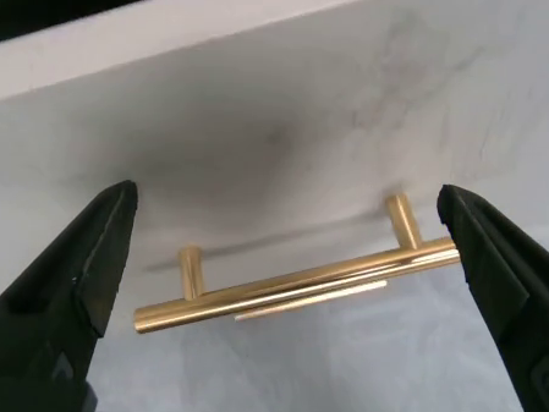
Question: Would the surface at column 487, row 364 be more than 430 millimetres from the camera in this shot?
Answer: Yes.

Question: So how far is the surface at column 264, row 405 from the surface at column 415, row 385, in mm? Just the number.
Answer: 206

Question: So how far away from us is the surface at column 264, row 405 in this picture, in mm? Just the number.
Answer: 558

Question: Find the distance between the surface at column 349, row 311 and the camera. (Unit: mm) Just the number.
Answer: 587

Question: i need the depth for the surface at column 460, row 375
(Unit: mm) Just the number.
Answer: 538

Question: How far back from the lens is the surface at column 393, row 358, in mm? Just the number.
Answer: 558

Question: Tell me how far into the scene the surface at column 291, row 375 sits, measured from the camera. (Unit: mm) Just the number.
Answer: 569

